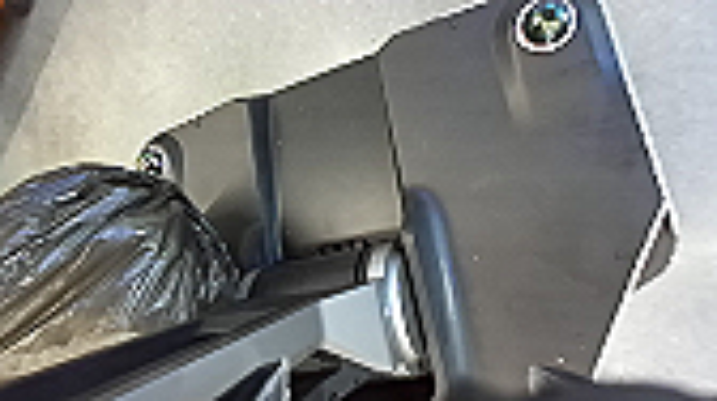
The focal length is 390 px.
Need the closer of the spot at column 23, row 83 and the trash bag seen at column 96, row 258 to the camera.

trash bag seen at column 96, row 258

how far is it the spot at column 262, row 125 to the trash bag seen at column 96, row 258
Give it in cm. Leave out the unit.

30.1

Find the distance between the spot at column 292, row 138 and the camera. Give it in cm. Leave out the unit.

54.1

